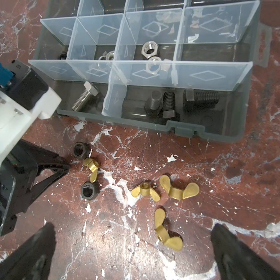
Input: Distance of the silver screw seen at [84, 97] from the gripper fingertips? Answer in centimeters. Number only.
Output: 20.7
